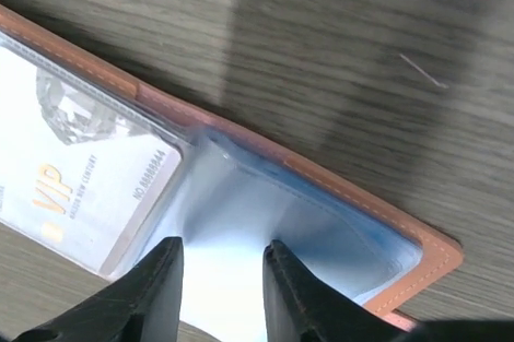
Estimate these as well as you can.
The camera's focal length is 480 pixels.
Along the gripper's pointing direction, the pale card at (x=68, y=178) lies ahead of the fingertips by 15 millimeters.
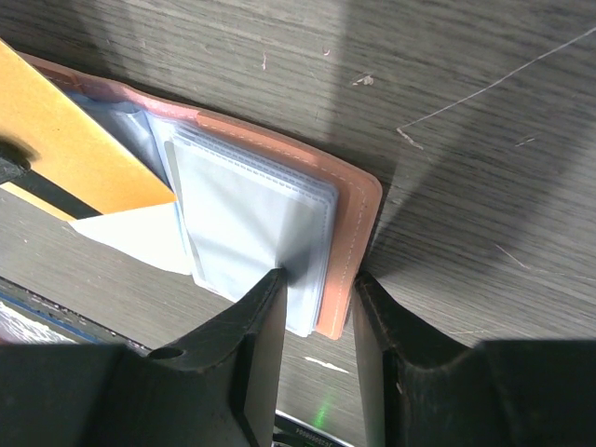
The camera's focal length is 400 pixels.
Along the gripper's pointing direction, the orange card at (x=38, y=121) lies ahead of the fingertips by 13 millimeters.
